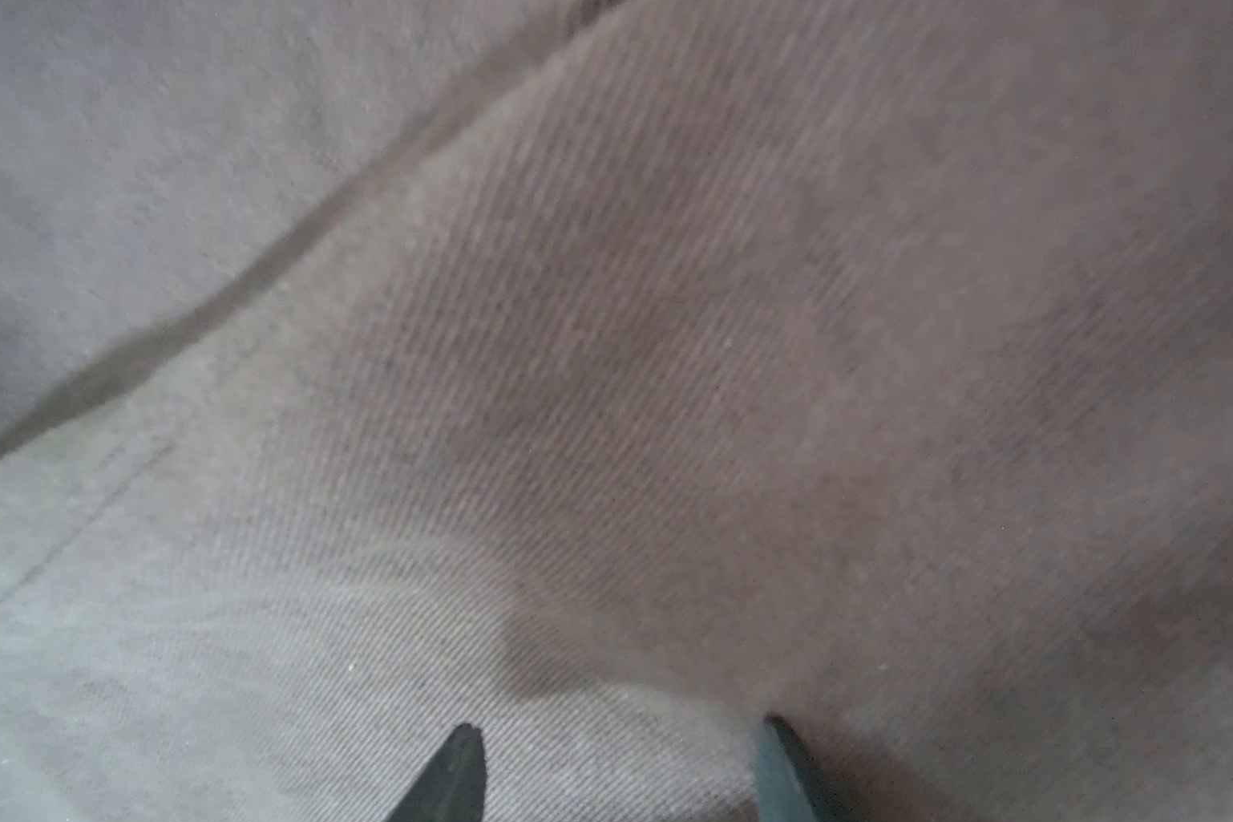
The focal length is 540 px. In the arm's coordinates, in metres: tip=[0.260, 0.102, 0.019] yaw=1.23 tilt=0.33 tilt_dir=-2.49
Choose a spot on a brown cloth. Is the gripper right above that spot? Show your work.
Brown cloth: at (841, 365)
Where the gripper would land: (626, 717)
Offset right in the picture ≈ 0.032 m
Offset up in the picture ≈ 0.063 m
Picture right, in the arm's axes = (cos(yaw), sin(yaw)) = (cos(1.23), sin(1.23)) = (0.334, 0.942)
Picture up, in the arm's axes = (-sin(yaw), cos(yaw)) = (-0.942, 0.334)
Move = offset right · picture right + offset up · picture up = 0.032 · (0.334, 0.942) + 0.063 · (-0.942, 0.334) = (-0.049, 0.051) m
Goal = tip + move = (0.260, 0.102) + (-0.049, 0.051) = (0.211, 0.153) m
Length of the move = √((-0.049)² + 0.051²) = 0.071 m
Lined up (within 0.02 m)? 0.071 ≥ 0.02, so no
